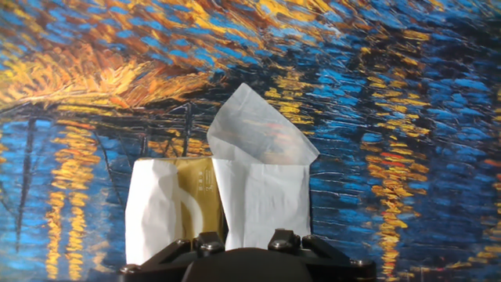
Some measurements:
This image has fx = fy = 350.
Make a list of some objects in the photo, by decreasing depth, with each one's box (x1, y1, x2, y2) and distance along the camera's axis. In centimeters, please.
white tissue: [207, 84, 319, 250], 42.4 cm
white tissue: [125, 159, 182, 265], 33.6 cm

